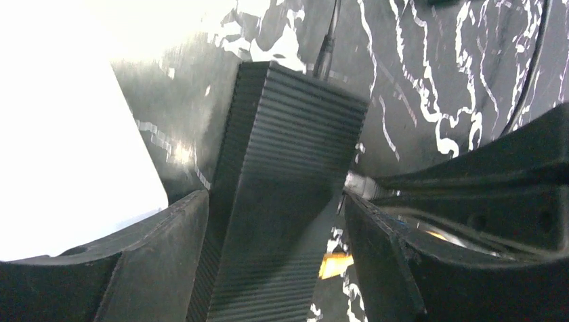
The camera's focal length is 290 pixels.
(1) i need the depth for the surface at (307, 139)
(Unit: centimeters) Number only.
Solution: 14.1
(2) i need the depth for the surface at (233, 172)
(Unit: centimeters) Number only.
Solution: 13.3
(3) i need the depth for the surface at (54, 229)
(Unit: centimeters) Number only.
Solution: 10.2
(4) i need the depth for the surface at (486, 39)
(Unit: centimeters) Number only.
Solution: 24.7
(5) i need the depth for the surface at (67, 158)
(Unit: centimeters) Number only.
Solution: 10.0
(6) i need the depth for the surface at (145, 156)
(Unit: centimeters) Number only.
Solution: 13.1
(7) What depth would a depth sensor at the camera report for the surface at (538, 31) (centimeters)? Number only.
Solution: 28.9
(8) How far does the surface at (145, 156) sit from the surface at (307, 139) (centimeters)? Number only.
Solution: 7.5
